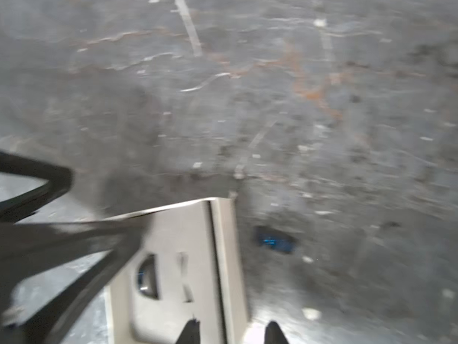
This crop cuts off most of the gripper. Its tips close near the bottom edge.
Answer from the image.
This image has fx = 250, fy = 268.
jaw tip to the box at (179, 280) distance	0.041 metres
